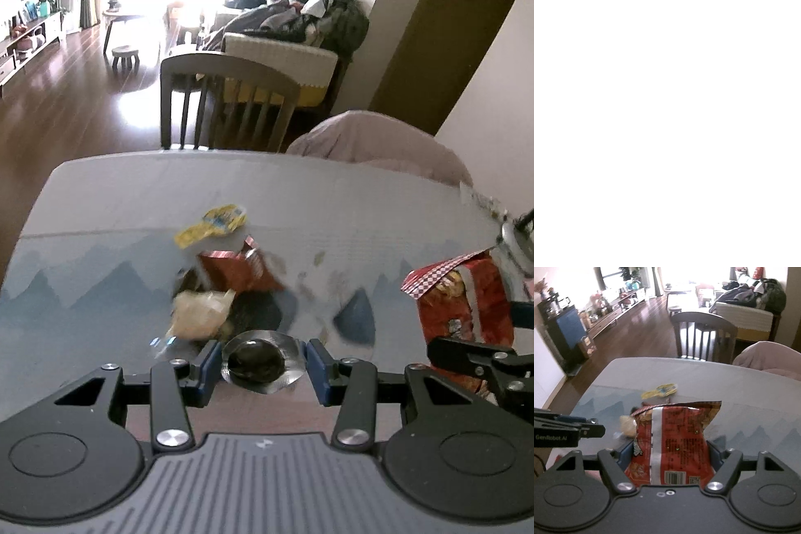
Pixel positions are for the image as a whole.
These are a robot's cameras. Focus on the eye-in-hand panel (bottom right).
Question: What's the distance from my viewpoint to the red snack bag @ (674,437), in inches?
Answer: It's 4.9 inches away.

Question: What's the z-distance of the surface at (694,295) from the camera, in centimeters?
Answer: That's 315.8 centimeters.

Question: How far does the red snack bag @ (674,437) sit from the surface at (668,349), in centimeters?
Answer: 199.8 centimeters

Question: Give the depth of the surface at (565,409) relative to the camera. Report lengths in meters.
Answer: Roughly 1.570 meters.

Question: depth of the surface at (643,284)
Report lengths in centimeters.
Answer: The depth is 344.8 centimeters.

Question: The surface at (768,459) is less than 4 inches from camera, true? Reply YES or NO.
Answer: YES

